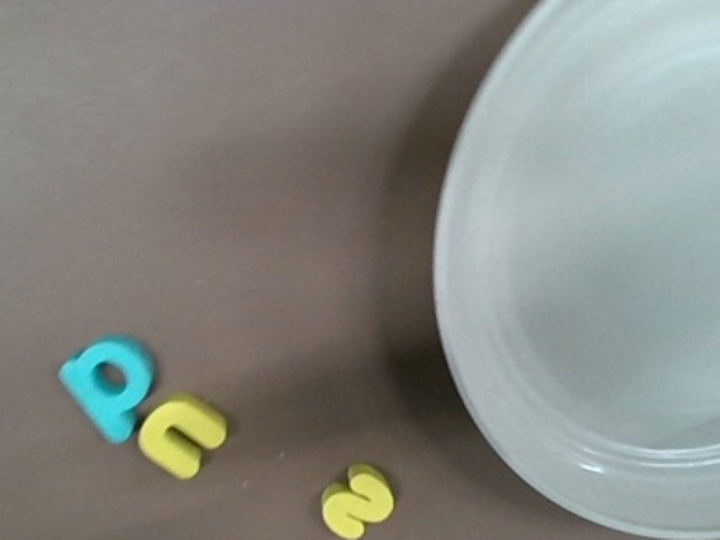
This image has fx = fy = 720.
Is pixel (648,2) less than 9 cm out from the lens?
no

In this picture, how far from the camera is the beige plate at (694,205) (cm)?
23.6 cm

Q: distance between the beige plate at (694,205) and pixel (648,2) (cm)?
6.5 cm

